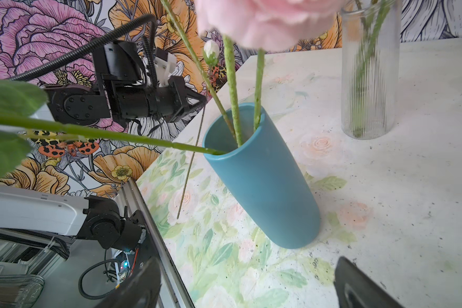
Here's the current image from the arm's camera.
A helper must lay a rope straight from the camera to one object. Which requires the shortest rope, the blue vase at [258, 170] or the pink bloom at [266, 24]?
A) the blue vase
B) the pink bloom
B) the pink bloom
Suppose the gripper picks items starting from the bottom of the frame and working up. Which of the blue vase at [258, 170] or the pink bloom at [266, 24] does it pick first?
A) the pink bloom
B) the blue vase
B) the blue vase
If your eyes travel down the frame, which of the blue vase at [258, 170] or the pink bloom at [266, 24] is the final one they meet?
A) the pink bloom
B) the blue vase
B) the blue vase
